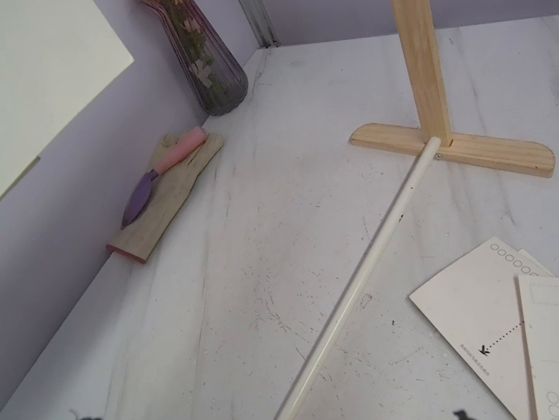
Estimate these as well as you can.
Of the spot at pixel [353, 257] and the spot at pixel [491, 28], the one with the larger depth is the spot at pixel [491, 28].
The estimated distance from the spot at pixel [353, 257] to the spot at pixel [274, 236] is 4.4 in.
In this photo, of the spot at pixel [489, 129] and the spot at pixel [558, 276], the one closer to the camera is the spot at pixel [558, 276].
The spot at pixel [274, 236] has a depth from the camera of 17.8 in.
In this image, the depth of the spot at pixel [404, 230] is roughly 14.9 in.
